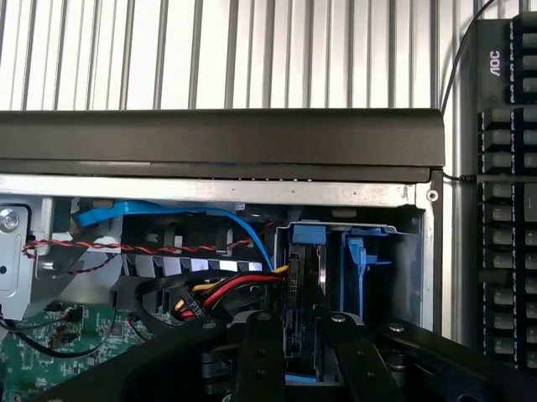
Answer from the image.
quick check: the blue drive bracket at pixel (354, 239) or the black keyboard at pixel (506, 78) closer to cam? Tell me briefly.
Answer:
The blue drive bracket is the nearer one.
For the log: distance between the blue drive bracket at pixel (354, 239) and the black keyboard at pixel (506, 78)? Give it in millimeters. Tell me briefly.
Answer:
Approximately 235 millimeters.
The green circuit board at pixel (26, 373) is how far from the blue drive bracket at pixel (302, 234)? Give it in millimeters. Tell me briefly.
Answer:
It comes to 348 millimeters.
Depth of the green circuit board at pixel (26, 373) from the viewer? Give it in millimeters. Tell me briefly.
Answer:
That's 331 millimeters.
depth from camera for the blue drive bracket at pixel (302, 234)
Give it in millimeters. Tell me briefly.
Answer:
Around 163 millimeters.
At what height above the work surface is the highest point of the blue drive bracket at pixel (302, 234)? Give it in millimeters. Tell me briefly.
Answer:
Its top is 161 millimeters up.
